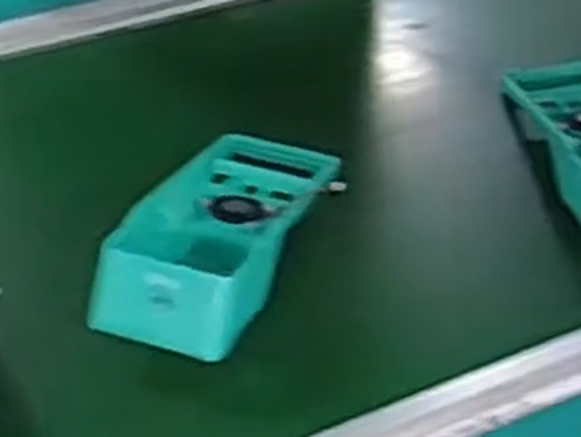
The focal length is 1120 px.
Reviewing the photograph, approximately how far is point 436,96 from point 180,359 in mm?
562

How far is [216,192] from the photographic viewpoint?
702 mm

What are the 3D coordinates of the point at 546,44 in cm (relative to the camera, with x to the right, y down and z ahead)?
(24.4, -16.6, 104.5)

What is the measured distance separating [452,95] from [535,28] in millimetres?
107

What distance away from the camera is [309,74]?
0.90 meters

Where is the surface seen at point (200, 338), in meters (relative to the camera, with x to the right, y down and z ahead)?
(-0.047, 0.063, 0.603)

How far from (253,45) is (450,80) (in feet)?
0.83

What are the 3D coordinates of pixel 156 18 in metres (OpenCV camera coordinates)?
(-0.107, -0.159, 0.890)

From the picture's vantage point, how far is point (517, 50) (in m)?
1.06

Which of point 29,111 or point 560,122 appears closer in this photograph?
point 560,122

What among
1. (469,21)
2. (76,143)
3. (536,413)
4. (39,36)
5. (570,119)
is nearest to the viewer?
(536,413)

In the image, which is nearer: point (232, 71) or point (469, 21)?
point (232, 71)

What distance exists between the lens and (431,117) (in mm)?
1104

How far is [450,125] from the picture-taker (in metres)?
1.10

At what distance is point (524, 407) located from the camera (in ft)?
1.94

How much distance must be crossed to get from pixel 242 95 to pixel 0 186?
0.23 metres

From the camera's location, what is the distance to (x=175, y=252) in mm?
667

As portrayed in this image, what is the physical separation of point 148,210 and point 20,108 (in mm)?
336

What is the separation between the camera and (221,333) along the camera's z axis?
1.969 feet

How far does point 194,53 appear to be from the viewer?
3.022ft

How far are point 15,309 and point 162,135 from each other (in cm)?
20.8

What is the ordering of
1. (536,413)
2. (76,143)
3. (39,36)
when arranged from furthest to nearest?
(76,143), (39,36), (536,413)
